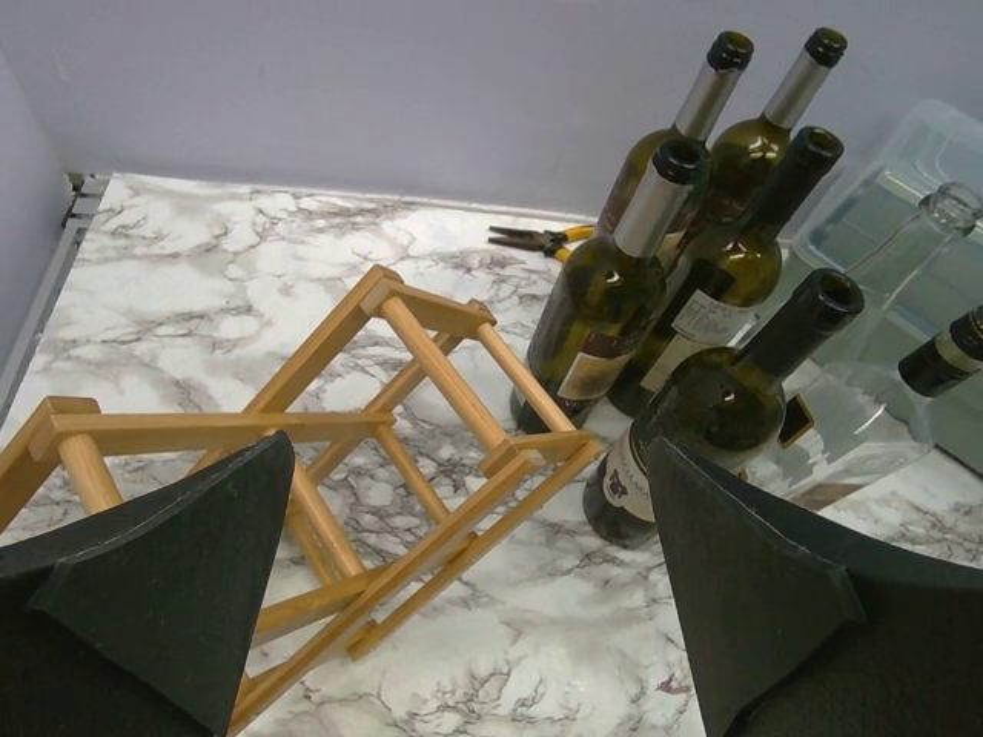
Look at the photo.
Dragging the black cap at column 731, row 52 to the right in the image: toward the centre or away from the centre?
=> Away from the centre.
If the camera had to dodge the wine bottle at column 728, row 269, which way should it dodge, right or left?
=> Left.
